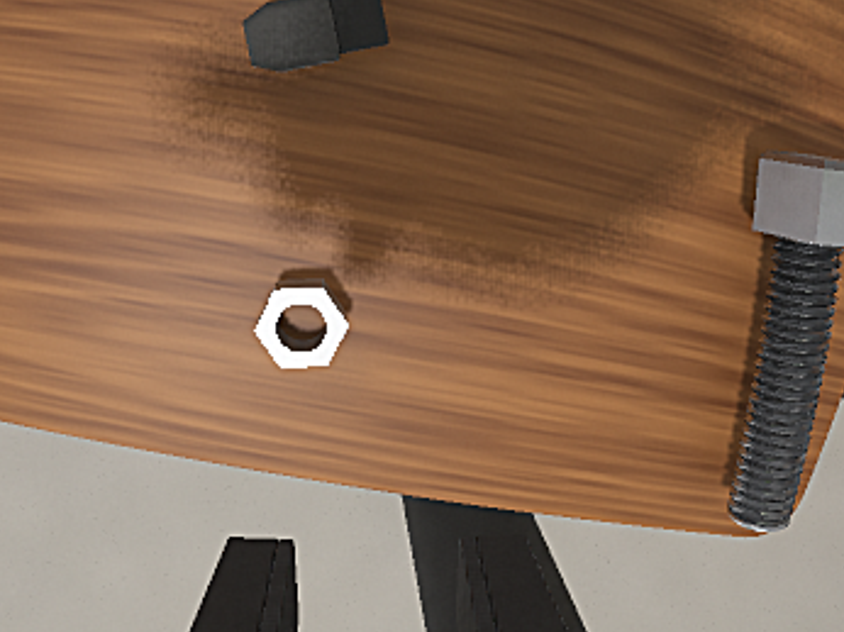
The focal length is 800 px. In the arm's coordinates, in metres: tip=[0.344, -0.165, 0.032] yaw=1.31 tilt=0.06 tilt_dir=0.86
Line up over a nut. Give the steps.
Nut: pixel (301, 347)
Spot straight below the gripper: (354, 351)
Error right in the image ≈ -0.012 m
Error up in the image ≈ 0.004 m
Image right, in the arm's axes = (cos(yaw), sin(yaw)) = (cos(1.31), sin(1.31)) = (0.258, 0.966)
Image up, in the arm's axes = (-sin(yaw), cos(yaw)) = (-0.966, 0.258)
Move = error right * image right + error up * image up = -0.012 * (0.258, 0.966) + 0.004 * (-0.966, 0.258) = (-0.007, -0.011) m
Target = tip + move = (0.344, -0.165) + (-0.007, -0.011) = (0.337, -0.176) m
Distance to move = sqrt((-0.007)^2 + (-0.011)^2) = 0.013 m
Lined up to begin with (within 0.02 m)? 0.013 < 0.02, so yes
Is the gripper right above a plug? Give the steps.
Plug: pixel (315, 28)
Spot straight below the gripper: (354, 351)
Error right in the image ≈ -0.008 m
Error up in the image ≈ 0.080 m
Image right, in the arm's axes = (cos(yaw), sin(yaw)) = (cos(1.31), sin(1.31)) = (0.258, 0.966)
Image up, in the arm's axes = (-sin(yaw), cos(yaw)) = (-0.966, 0.258)
Move = error right * image right + error up * image up = -0.008 * (0.258, 0.966) + 0.080 * (-0.966, 0.258) = (-0.079, 0.013) m
Target = tip + move = (0.344, -0.165) + (-0.079, 0.013) = (0.265, -0.152) m
Distance to move = sqrt((-0.079)^2 + 0.013^2) = 0.080 m
Lined up (within 0.02 m)? 0.080 >= 0.02, so no
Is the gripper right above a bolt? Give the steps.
Bolt: pixel (796, 320)
Spot straight below the gripper: (354, 351)
Error right in the image ≈ 0.111 m
Error up in the image ≈ 0.013 m
Image right, in the arm's axes = (cos(yaw), sin(yaw)) = (cos(1.31), sin(1.31)) = (0.258, 0.966)
Image up, in the arm's axes = (-sin(yaw), cos(yaw)) = (-0.966, 0.258)
Move = error right * image right + error up * image up = 0.111 * (0.258, 0.966) + 0.013 * (-0.966, 0.258) = (0.016, 0.111) m
Target = tip + move = (0.344, -0.165) + (0.016, 0.111) = (0.360, -0.054) m
Distance to move = sqrt(0.016^2 + 0.111^2) = 0.112 m
Lined up (within 0.02 m)? 0.112 >= 0.02, so no
